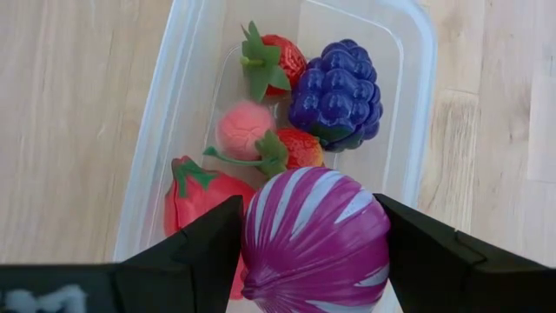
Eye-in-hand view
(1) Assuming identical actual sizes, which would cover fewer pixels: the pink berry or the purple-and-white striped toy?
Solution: The pink berry.
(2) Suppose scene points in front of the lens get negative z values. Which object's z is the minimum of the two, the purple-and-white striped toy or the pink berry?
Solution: The pink berry.
